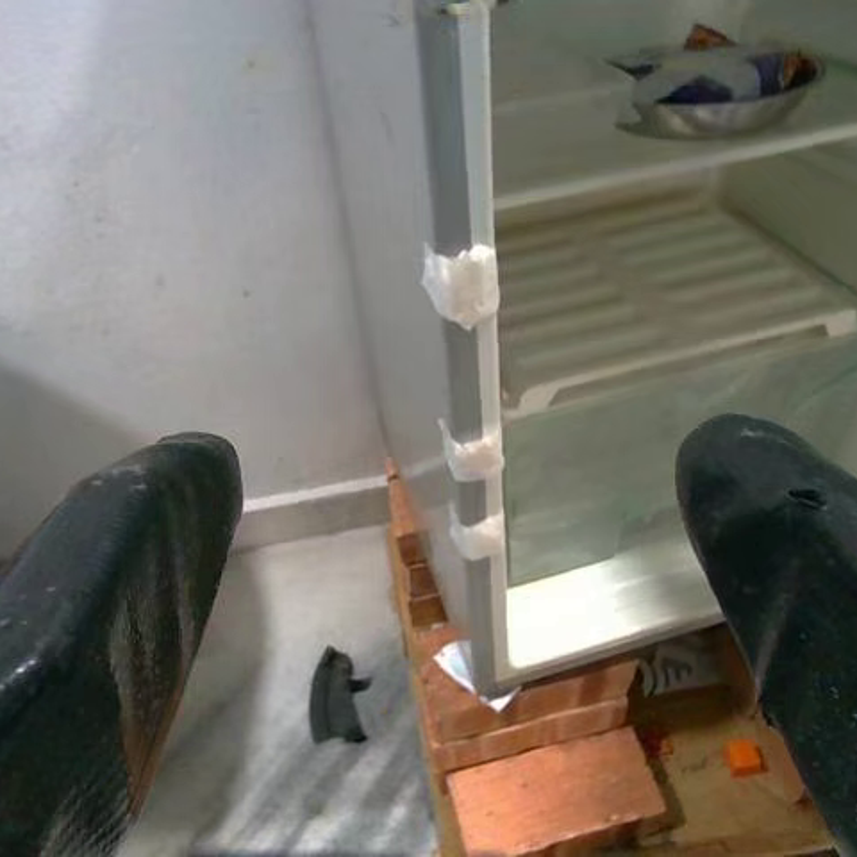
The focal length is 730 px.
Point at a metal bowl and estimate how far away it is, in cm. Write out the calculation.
Pixel: (731, 116)
Endpoints: (635, 132), (809, 89)
Apparent size = √((809 − 635)² + (132 − 89)²) = 179 px
True size ≈ 11.7 cm
Depth = focal length × true size / apparent size = 730 × 11.7 / 179 = 47.7 cm
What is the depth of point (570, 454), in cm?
62.3
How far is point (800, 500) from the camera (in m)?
0.074
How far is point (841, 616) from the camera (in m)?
0.066
